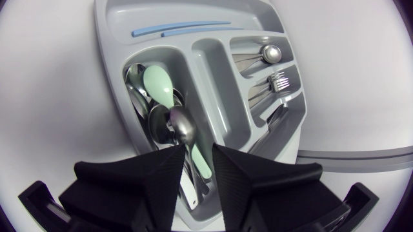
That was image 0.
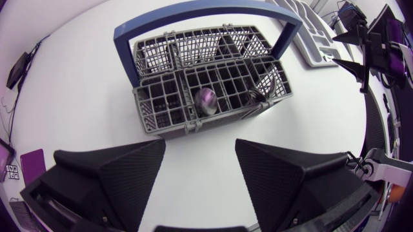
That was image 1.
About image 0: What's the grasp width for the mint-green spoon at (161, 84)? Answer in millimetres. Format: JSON {"result_mm": 25}
